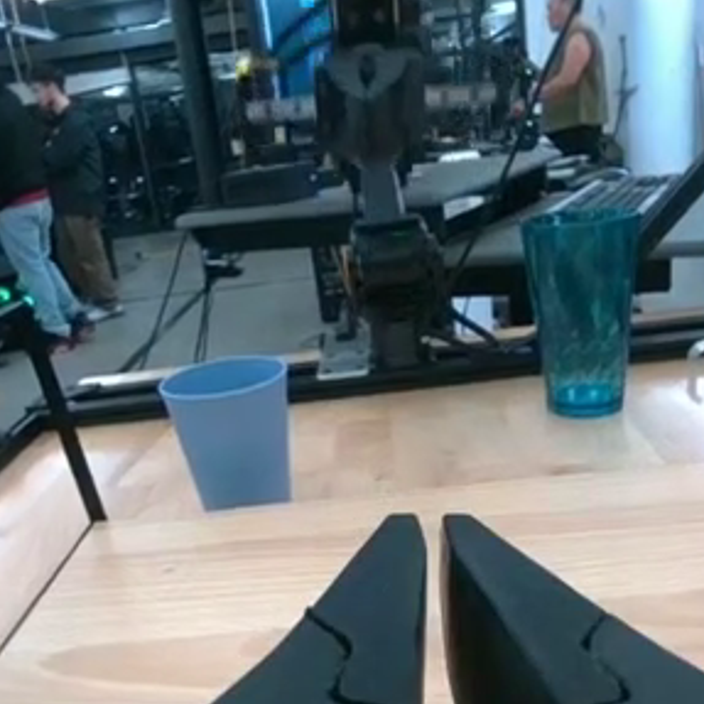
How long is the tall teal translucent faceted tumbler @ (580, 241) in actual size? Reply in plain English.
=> Measured end to end, the tall teal translucent faceted tumbler @ (580, 241) is approximately 6.3 in.
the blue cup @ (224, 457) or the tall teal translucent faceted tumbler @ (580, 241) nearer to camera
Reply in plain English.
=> Of the blue cup @ (224, 457) and the tall teal translucent faceted tumbler @ (580, 241), the one in front from the camera's view is the blue cup.
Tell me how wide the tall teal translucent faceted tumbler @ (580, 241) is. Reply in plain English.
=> The span of the tall teal translucent faceted tumbler @ (580, 241) from edge to edge is 2.8 in.
